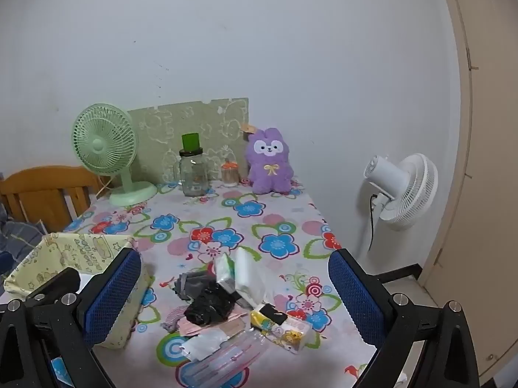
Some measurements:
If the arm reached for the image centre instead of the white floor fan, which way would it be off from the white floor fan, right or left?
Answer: left
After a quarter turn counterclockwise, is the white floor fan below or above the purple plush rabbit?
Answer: above
